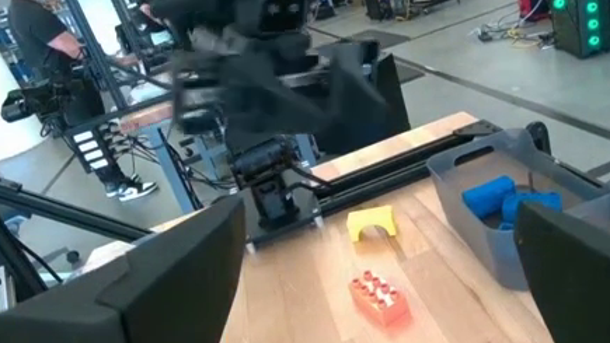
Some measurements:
Looking at this photo, would you say the surface at (x=536, y=105) is nearer to the camera than the surface at (x=419, y=331)? (Y/N) -> N
Who is nearer to the camera, the surface at (x=361, y=153) or the surface at (x=565, y=90)? -> The surface at (x=361, y=153)
How far off is the surface at (x=502, y=60) from whoever took this picture? Answer in meters. A rough figure will do. -> Approx. 3.8 m
Which is closer to where the photo was taken from, the surface at (x=276, y=157) or the surface at (x=556, y=4)? -> The surface at (x=276, y=157)
Not the pixel distance, the real one: how far is the surface at (x=419, y=331) from the surface at (x=276, y=157)? Answer in meters. A rough figure will do. -> Approx. 0.3 m
